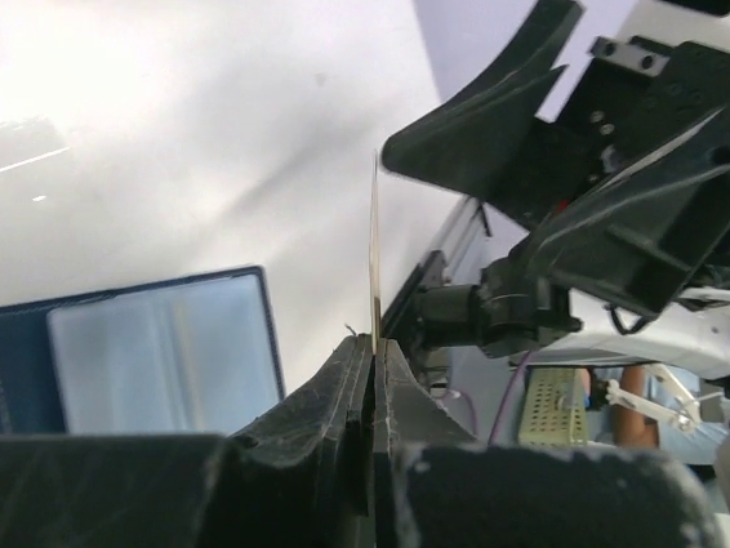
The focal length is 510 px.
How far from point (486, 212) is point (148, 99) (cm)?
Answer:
57.9
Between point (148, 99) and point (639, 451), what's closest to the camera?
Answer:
point (639, 451)
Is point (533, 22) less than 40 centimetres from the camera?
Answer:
yes
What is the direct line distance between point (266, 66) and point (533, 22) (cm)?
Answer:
19.3
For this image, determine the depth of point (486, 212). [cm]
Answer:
76.4
